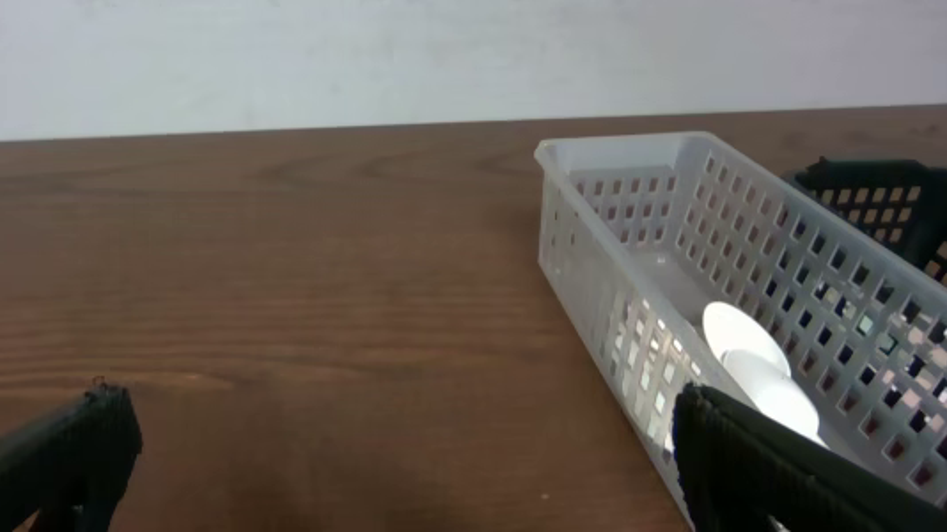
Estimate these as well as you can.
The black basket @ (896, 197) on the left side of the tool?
No.
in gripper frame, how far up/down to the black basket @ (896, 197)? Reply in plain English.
Move the gripper 83 mm down.
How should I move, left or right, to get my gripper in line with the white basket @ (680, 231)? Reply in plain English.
The white basket @ (680, 231)? right.
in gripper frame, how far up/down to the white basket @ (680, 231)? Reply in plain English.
You'd move 122 mm down.
